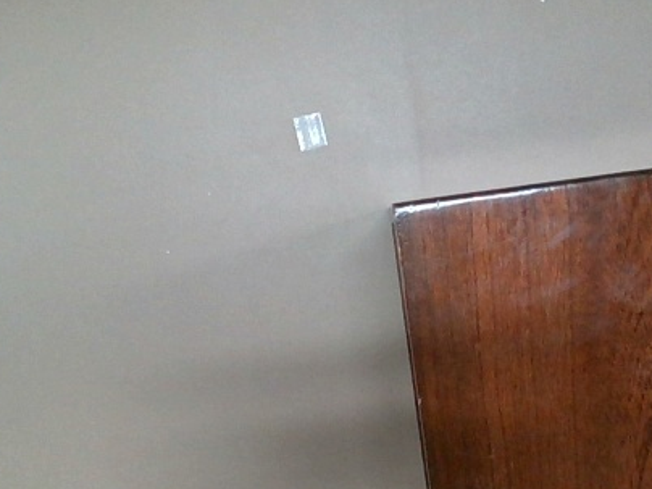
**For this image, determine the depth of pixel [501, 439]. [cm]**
Roughly 34.5 centimetres.

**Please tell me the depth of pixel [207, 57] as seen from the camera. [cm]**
Roughly 55.8 centimetres.

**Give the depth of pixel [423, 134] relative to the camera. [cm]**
Roughly 54.6 centimetres.

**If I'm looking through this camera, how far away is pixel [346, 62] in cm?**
Roughly 54.9 centimetres.

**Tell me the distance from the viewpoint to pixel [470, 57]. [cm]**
Roughly 54.1 centimetres.

